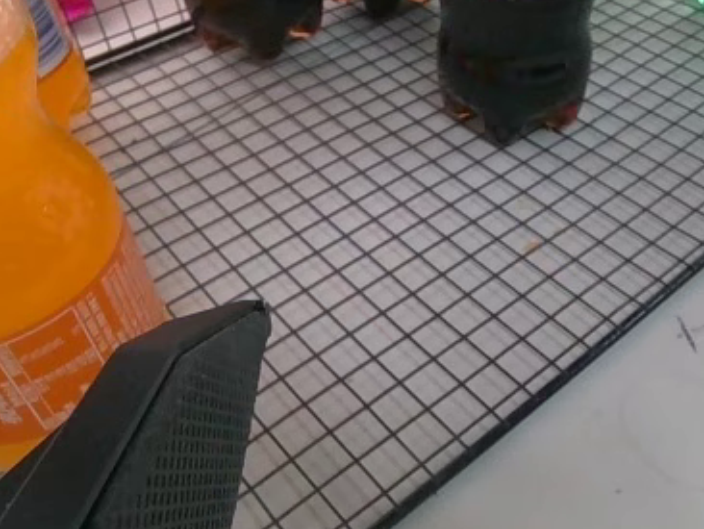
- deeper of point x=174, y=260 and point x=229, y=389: Point x=174, y=260
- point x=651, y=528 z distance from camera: 19cm
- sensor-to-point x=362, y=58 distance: 36cm
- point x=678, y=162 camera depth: 28cm
